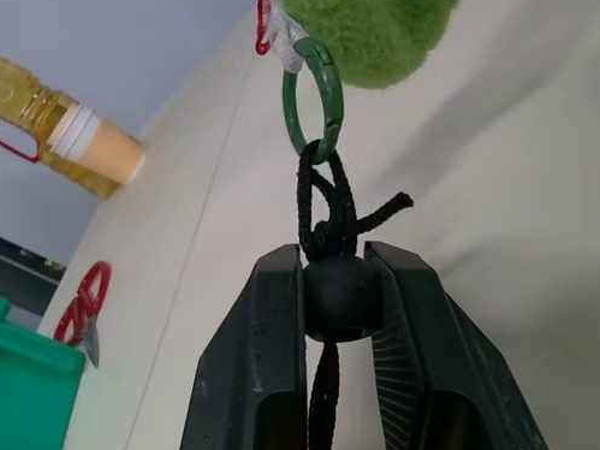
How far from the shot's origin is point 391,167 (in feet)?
0.609

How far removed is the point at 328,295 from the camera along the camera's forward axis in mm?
85

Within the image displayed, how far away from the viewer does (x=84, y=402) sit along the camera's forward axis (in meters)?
0.326

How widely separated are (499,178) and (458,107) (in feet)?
0.143

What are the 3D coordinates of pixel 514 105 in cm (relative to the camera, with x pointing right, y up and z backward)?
(6.8, 3.8, -15.2)

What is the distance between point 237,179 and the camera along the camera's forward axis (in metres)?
0.316

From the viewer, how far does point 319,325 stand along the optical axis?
0.281 ft

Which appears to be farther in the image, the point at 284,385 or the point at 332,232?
the point at 332,232

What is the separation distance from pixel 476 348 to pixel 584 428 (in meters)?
0.040

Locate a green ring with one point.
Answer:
(314, 114)

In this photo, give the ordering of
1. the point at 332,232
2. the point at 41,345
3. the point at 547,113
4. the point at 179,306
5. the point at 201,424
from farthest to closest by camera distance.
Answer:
the point at 41,345
the point at 179,306
the point at 547,113
the point at 332,232
the point at 201,424

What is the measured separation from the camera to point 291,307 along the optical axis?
0.075 meters

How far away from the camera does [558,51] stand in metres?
0.150

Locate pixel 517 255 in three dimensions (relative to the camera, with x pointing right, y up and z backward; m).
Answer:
(0.055, -0.008, -0.121)

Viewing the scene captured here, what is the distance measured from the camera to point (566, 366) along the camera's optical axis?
0.318 ft

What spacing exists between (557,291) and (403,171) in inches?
3.23

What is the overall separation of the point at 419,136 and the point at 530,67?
44mm

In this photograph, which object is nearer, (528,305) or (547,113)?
(528,305)
